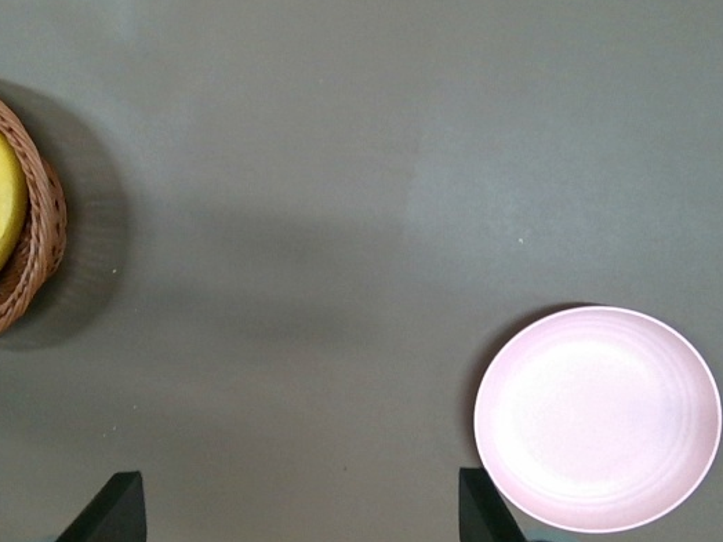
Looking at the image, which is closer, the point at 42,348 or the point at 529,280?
the point at 529,280

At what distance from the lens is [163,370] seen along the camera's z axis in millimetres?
505

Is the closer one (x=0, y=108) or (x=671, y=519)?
(x=0, y=108)

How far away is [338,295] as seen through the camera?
484mm

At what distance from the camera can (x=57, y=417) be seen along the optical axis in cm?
51.9

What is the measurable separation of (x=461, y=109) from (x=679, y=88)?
0.174m

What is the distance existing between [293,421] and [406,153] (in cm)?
26.6

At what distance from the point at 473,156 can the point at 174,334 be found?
0.319 m

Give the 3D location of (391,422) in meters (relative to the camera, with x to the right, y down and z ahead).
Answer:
(0.027, 0.140, 0.490)

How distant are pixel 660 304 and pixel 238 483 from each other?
0.417 m

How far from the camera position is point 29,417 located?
0.522 meters

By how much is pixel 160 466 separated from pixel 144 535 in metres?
0.414

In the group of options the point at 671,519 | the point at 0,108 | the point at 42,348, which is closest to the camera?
the point at 0,108

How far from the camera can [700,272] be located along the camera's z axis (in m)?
0.457

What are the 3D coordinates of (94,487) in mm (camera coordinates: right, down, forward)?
(-272, 221, 523)

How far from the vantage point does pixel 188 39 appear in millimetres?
474

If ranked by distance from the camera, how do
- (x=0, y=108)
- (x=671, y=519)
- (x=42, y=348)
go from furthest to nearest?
(x=42, y=348)
(x=671, y=519)
(x=0, y=108)

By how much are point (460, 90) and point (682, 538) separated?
44.1 cm

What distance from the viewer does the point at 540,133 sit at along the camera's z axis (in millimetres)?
457

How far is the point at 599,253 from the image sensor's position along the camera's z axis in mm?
462

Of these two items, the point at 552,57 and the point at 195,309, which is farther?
the point at 195,309

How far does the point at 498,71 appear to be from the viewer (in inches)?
17.94

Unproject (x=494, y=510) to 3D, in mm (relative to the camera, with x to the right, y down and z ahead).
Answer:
(31, 56, 123)
